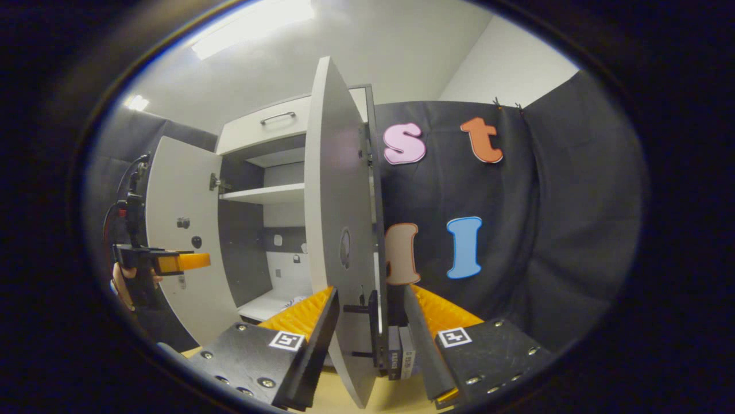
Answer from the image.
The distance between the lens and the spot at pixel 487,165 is 24.2 inches.
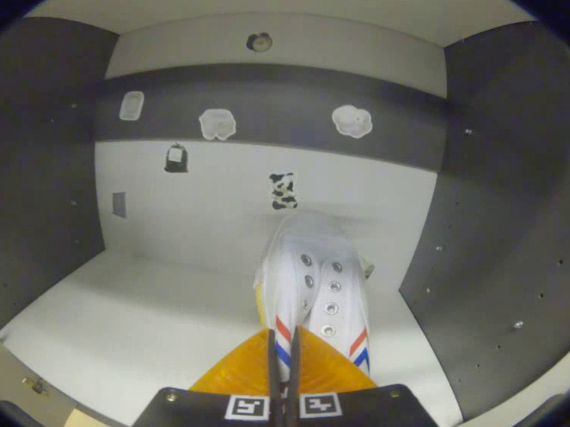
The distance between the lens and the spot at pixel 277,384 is 2.9 inches.
